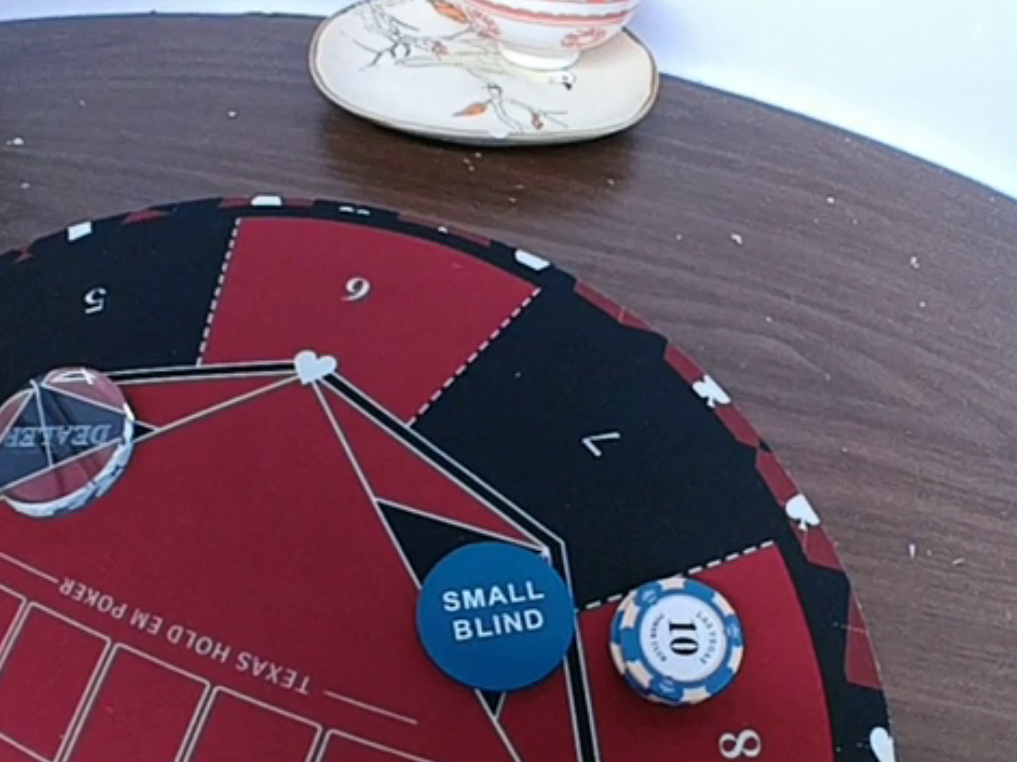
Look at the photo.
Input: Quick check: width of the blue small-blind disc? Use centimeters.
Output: 4.8
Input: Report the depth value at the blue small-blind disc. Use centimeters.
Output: 22.2
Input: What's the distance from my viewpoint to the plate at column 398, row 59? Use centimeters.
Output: 38.4
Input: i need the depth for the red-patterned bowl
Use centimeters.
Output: 32.4
